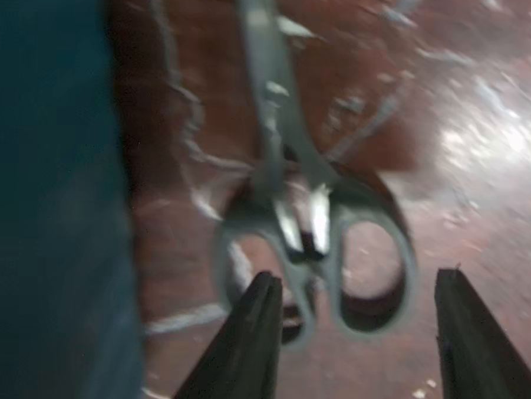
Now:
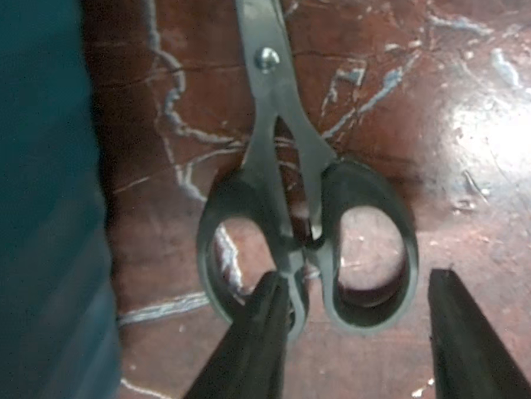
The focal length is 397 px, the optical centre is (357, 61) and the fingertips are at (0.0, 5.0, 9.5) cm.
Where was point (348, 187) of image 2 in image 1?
[349, 204]
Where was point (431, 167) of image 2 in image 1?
[424, 184]
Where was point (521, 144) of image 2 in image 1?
[505, 161]
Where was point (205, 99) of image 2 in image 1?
[219, 128]
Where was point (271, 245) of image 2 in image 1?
[280, 258]
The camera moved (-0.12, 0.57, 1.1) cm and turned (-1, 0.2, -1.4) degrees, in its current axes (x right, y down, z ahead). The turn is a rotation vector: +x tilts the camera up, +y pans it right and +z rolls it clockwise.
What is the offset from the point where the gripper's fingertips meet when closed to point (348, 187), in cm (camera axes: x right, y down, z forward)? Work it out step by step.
Same point in image 1: (349, 204)
Lens distortion: small, but non-square pixels can throw off triangulation
Estimated depth ≈ 9.9 cm
Right of the camera ≈ -0.2 cm
Down from the camera ≈ 3.0 cm
From the fingertips = (right, down, depth) - fingertips = (-0.2, 3.0, 9.9) - (0.0, 5.0, 9.5) = (-0.2, -2.0, 0.4) cm
Between the fingers? maybe
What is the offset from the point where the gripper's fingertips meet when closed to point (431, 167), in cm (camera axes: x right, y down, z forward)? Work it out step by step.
Same point in image 1: (424, 184)
Lens distortion: small
With the camera's turn undone = (424, 184) rotated by (1, -0.2, 1.4) degrees = (419, 178)
Shift in x = 419 - 431 = -12 px
Pixels from centre = 419 - 357 = 62 px
Depth = (focal length * move right - pixels from centre * move ahead) / shift = (397 * (-0.12) - 62 * 1.1) / (-12) = (-47.64 - 68.2) / (-12) = -115.84 / (-12) = 9.7 cm
Right of the camera ≈ 1.8 cm
Down from the camera ≈ 2.4 cm
From the fingertips = (right, down, depth) - fingertips = (1.8, 2.4, 9.7) - (0.0, 5.0, 9.5) = (1.8, -2.6, 0.2) cm
Between the fingers? no
